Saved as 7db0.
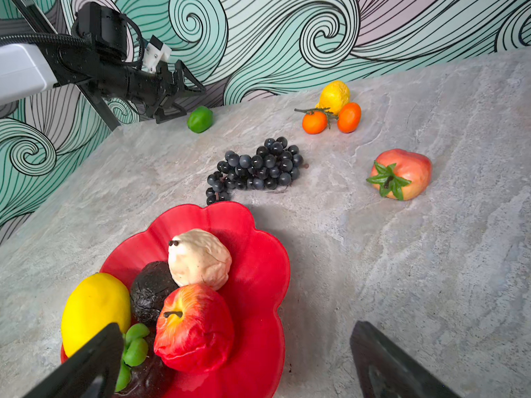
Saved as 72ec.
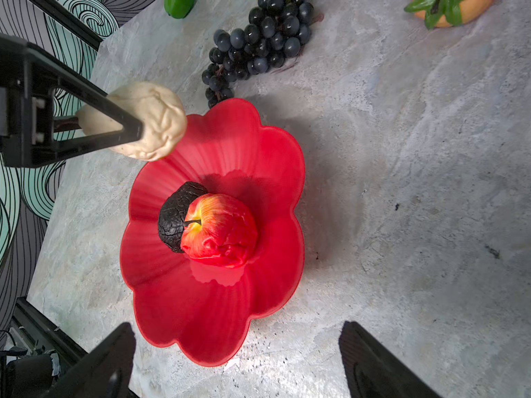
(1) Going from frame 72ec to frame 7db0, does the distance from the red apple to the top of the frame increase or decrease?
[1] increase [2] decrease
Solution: [1]
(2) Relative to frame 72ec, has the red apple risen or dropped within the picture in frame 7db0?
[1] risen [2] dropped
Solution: [2]
